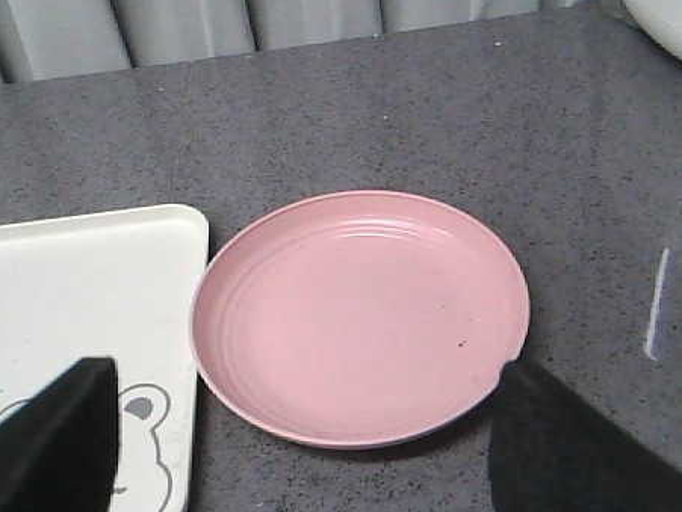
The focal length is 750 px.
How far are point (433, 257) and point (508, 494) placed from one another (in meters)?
0.375

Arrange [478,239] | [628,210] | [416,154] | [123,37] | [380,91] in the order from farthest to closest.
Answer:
[123,37], [380,91], [416,154], [628,210], [478,239]

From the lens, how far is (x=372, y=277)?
1.586 ft

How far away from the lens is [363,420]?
0.405 metres

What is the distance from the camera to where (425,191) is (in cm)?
55.3

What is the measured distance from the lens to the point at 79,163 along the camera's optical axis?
0.628 metres

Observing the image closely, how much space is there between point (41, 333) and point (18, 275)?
0.212 ft

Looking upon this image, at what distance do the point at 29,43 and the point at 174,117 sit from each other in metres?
0.185

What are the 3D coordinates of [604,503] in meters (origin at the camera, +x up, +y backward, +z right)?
(-0.027, -0.084, 0.028)

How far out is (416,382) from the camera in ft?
1.380

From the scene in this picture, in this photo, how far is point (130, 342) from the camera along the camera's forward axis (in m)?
0.465

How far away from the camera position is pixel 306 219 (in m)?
0.510

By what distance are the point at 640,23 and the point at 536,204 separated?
24.5 cm

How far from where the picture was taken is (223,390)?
409 millimetres

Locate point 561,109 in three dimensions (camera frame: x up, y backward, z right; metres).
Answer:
(0.119, -0.614, 0.179)

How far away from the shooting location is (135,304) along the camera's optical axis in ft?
1.602

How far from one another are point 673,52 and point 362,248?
33.3 cm

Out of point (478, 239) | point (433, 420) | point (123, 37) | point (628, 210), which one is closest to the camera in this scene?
point (433, 420)

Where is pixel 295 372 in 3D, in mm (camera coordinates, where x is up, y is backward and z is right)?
(-67, -434, -26)

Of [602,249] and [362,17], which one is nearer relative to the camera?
[602,249]

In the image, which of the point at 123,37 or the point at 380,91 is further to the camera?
the point at 123,37

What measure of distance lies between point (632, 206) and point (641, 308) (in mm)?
95

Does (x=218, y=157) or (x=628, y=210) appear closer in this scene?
(x=628, y=210)
